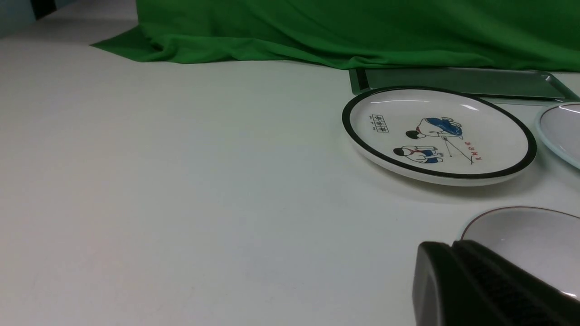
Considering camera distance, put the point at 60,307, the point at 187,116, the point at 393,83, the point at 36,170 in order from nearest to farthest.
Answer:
the point at 60,307, the point at 36,170, the point at 187,116, the point at 393,83

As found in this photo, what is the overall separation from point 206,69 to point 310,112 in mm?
189

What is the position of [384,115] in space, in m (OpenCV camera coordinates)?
(0.107, -0.061, 0.471)

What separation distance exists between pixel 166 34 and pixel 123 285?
0.438m

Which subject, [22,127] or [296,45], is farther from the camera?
[296,45]

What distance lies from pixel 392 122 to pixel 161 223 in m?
0.272

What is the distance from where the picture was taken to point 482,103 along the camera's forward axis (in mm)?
467

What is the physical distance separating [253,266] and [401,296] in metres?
0.103

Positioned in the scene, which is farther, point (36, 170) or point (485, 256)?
point (36, 170)

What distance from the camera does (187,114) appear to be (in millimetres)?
475

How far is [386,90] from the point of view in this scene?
1.602 ft

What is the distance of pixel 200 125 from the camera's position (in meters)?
0.456

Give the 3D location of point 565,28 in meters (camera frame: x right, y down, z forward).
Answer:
(0.395, -0.202, 0.589)

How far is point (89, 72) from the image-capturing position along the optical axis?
566 millimetres

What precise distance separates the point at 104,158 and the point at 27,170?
66 mm

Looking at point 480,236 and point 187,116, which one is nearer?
point 480,236

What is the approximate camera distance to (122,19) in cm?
76.1

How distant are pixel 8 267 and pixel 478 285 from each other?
31.1cm

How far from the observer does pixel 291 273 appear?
289 millimetres

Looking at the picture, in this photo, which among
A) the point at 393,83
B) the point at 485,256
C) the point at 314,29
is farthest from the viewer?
the point at 314,29

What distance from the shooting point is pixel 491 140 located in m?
0.429

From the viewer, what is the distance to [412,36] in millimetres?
599

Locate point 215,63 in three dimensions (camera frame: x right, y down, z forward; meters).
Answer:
(-0.112, -0.154, 0.605)
